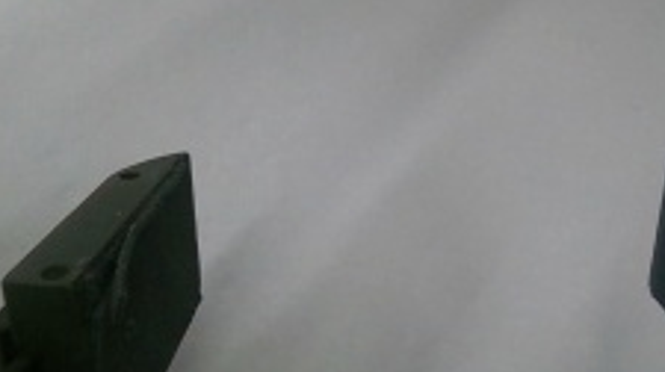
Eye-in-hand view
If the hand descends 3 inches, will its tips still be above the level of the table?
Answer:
No.
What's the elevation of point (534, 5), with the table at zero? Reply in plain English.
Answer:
It's 0.0 inches up.
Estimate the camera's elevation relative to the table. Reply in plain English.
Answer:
It's 4.9 inches up.
